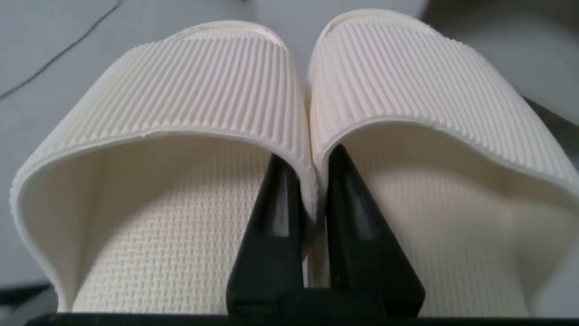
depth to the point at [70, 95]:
826 millimeters.
